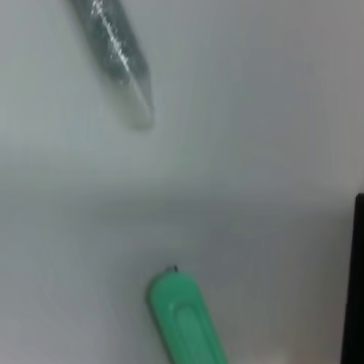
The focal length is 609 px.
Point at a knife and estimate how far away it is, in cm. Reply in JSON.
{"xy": [193, 345], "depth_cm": 18.1}
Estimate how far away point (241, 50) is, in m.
0.207
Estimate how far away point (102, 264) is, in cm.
18.6
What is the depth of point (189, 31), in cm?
20.2
